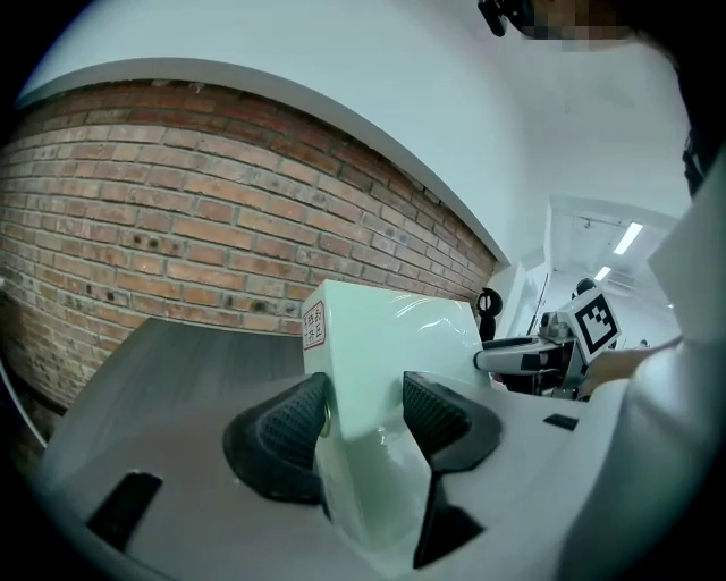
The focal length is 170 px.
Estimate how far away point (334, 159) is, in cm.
45.6
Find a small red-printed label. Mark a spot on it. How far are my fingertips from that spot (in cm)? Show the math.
Where the fingertips would meet: at (375, 367), depth ~ 11.0 cm
Small red-printed label: at (313, 321), depth ~ 10.8 cm
Forward = object depth - fingertip depth = 10.8 - 11.0 = -0.2 cm
Right of the fingertips ~ -4.1 cm
Down from the fingertips ~ -3.2 cm
Distance = sqrt(forward**2 + right**2 + down**2) = sqrt((-0.2)**2 + (-4.1)**2 + (-3.2)**2) = 5.2 cm
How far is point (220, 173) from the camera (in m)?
0.32
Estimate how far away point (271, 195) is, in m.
0.41
